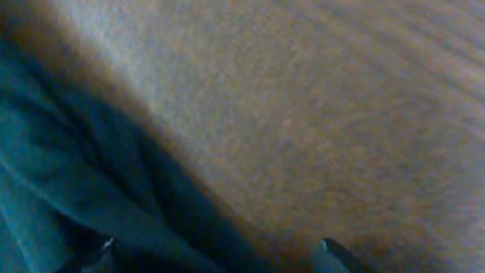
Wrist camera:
fingertips to the fabric at [23, 171] along approach axis	2.4cm
in-plane offset from the gripper's centerline to the fabric at [23, 171]	left 6.3cm, then up 1.3cm
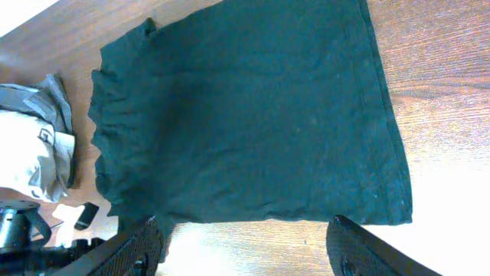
fingertips to the cloth at [247, 134] along approach axis	28.7cm
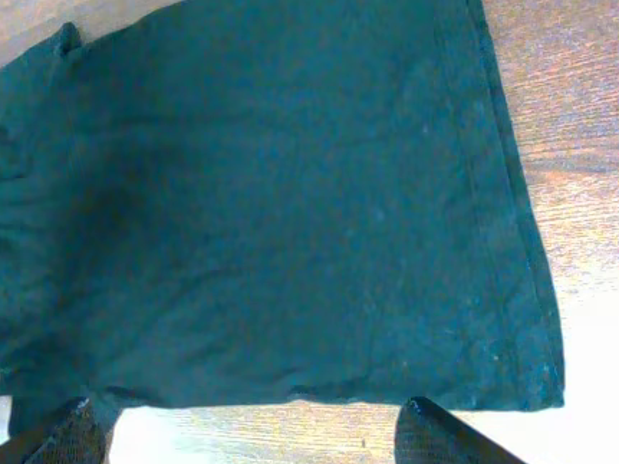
fingertips to the cloth at [244, 207] along approach axis	30.4cm
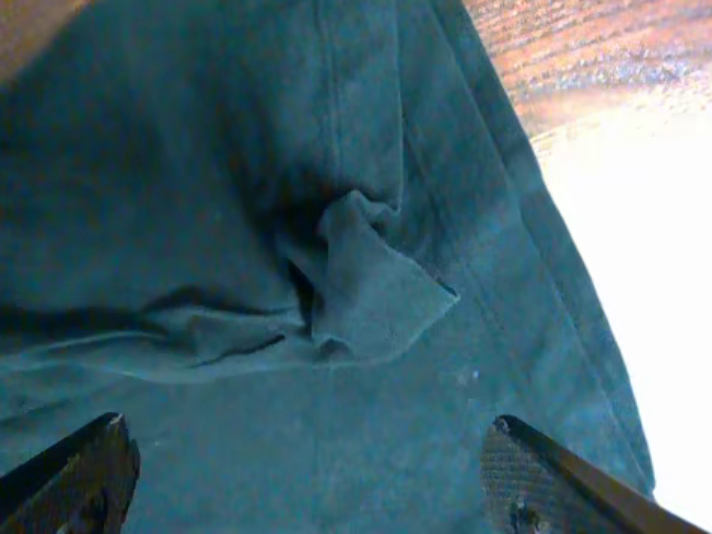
fingertips to the cloth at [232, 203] along approach axis	9.6cm
